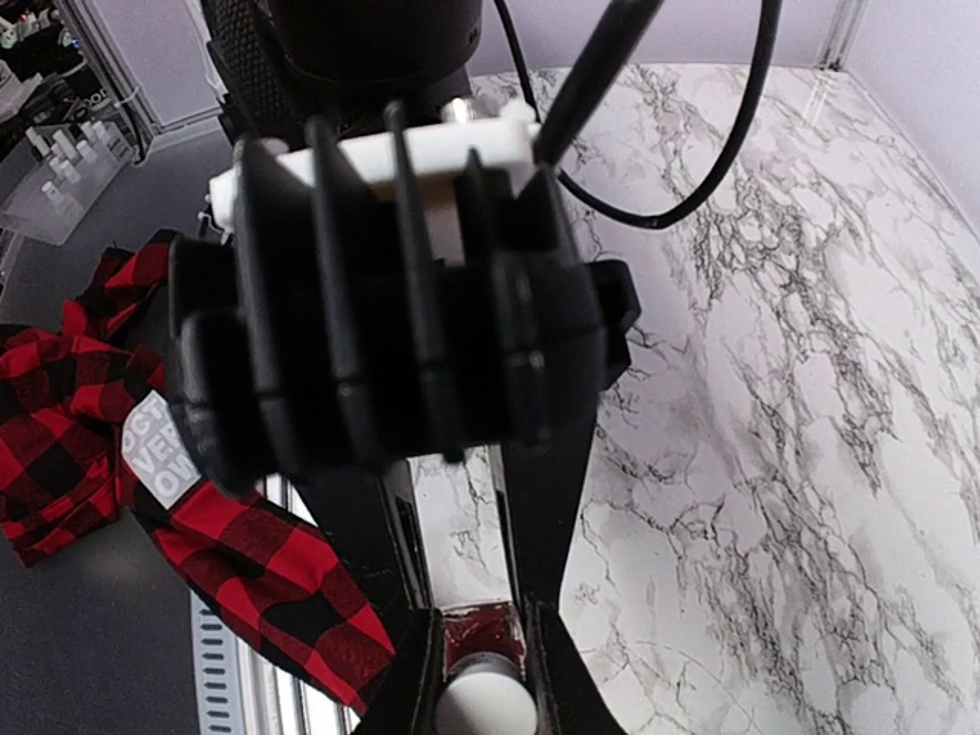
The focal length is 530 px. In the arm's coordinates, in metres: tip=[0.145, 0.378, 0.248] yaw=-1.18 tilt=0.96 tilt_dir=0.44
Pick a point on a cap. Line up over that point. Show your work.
Cap: at (487, 711)
Spot straight below the gripper: (486, 630)
Error right in the image ~ 0.002 m
Error up in the image ~ -0.014 m
Image right, in the arm's axes = (cos(yaw), sin(yaw)) = (cos(-1.18), sin(-1.18)) = (0.381, -0.925)
Image up, in the arm's axes = (-sin(yaw), cos(yaw)) = (0.925, 0.381)
Move = error right * image right + error up * image up = 0.002 * (0.381, -0.925) + (-0.014) * (0.925, 0.381) = (-0.012, -0.007) m
Target = tip + move = (0.145, 0.378) + (-0.012, -0.007) = (0.133, 0.371) m
Length of the move = sqrt((-0.012)**2 + (-0.007)**2) = 0.014 m
Lined up before moving (within 0.02 m)? 0.014 < 0.02, so yes
